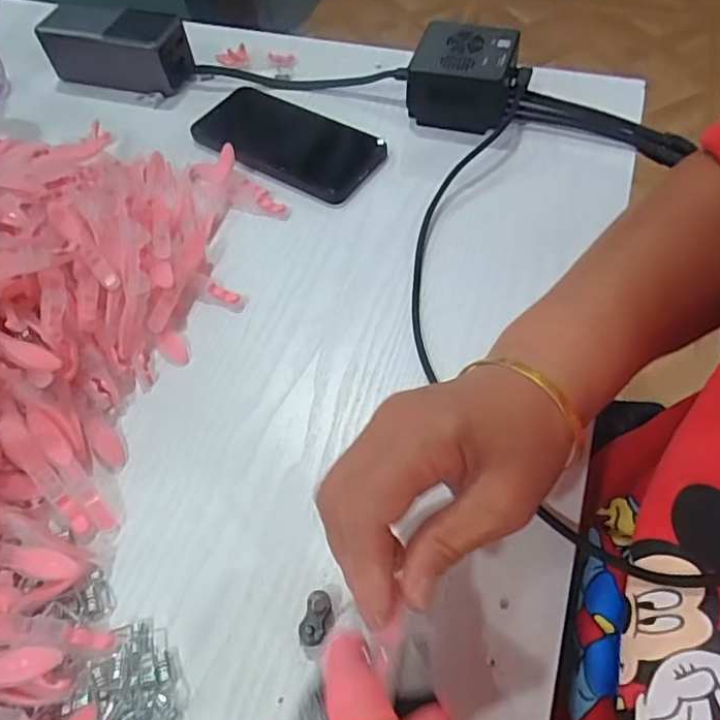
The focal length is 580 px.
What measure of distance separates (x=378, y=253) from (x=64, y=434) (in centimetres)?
23.2

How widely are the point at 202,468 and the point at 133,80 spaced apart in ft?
1.280

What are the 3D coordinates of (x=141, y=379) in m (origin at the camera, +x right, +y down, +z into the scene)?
(-0.137, 0.012, 0.362)

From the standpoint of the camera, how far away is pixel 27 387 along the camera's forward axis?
0.323m

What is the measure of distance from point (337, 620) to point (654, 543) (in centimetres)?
15.3

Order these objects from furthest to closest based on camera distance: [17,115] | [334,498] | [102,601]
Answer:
1. [17,115]
2. [102,601]
3. [334,498]

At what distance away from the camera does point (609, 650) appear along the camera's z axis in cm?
29.2

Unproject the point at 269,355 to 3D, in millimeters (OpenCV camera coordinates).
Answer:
(-58, -3, 368)

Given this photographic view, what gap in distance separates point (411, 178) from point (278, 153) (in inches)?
4.27

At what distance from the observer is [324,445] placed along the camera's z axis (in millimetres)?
336

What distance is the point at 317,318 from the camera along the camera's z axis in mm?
384

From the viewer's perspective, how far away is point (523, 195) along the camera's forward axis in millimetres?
443

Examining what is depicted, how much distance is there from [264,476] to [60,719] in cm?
14.1

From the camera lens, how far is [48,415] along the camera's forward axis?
325 millimetres

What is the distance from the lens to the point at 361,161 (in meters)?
0.453

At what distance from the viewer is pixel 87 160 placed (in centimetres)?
44.2

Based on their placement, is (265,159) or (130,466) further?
(265,159)

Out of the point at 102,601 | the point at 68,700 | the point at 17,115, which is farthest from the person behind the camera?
the point at 17,115

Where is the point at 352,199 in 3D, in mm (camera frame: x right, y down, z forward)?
(-6, -123, 442)

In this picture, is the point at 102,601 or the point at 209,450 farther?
the point at 209,450

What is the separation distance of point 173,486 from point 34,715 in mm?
116

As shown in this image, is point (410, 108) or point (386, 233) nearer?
point (386, 233)

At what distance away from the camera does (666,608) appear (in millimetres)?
242
